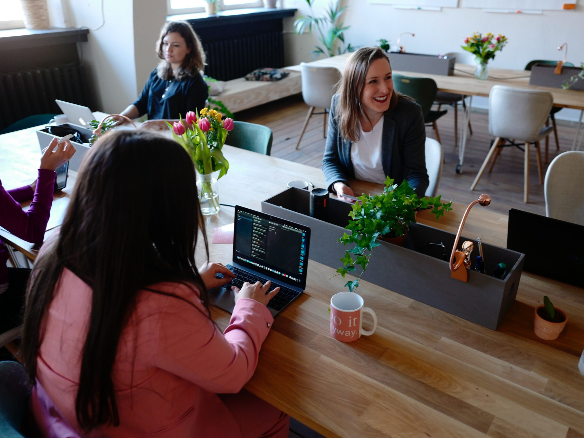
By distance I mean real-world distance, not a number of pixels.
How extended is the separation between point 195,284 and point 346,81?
1430 millimetres

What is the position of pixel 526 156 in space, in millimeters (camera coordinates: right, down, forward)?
(1827, -484, 3554)

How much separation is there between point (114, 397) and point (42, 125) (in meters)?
2.28

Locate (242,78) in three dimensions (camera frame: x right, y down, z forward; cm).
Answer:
(-65, -186, 612)

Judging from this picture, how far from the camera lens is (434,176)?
6.89 feet

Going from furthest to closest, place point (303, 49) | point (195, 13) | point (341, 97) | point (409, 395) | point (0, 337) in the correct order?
point (303, 49) → point (195, 13) → point (341, 97) → point (0, 337) → point (409, 395)

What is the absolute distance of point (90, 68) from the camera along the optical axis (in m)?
4.27

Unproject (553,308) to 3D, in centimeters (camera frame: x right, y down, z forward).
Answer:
(65, 22, 113)

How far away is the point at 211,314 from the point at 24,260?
1.45 m

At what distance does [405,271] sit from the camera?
129 centimetres

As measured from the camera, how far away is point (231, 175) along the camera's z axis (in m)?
2.16

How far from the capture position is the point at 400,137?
2.05 metres

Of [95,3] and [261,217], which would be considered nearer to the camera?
[261,217]

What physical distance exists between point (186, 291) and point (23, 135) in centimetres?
233

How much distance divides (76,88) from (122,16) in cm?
85

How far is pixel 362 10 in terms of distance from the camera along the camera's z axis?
21.0 feet

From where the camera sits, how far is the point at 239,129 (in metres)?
2.65

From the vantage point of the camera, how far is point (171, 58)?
9.67ft

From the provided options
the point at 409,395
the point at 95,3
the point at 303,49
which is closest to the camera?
the point at 409,395

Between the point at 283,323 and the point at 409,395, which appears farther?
the point at 283,323

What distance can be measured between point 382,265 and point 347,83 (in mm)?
1052

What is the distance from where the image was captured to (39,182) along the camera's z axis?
156 cm

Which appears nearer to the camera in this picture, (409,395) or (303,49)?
(409,395)
